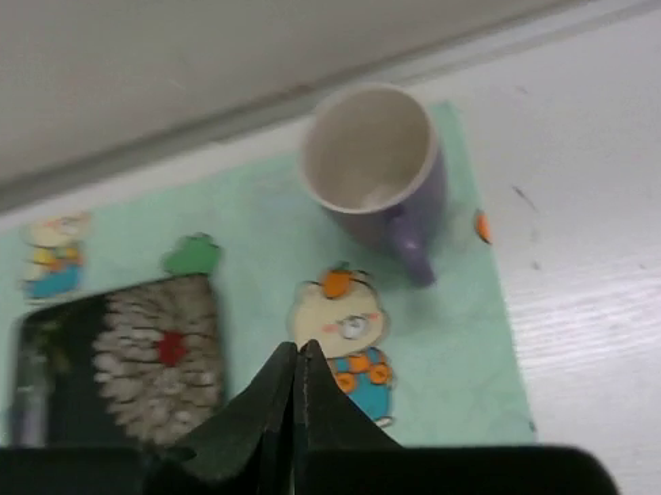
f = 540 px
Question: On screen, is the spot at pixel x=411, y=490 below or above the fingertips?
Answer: Below

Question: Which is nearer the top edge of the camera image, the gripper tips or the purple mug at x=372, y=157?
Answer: The purple mug at x=372, y=157

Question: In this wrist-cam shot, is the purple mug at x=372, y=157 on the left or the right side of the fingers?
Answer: Right

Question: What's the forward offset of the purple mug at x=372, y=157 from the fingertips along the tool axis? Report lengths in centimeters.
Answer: Roughly 21.2 centimeters

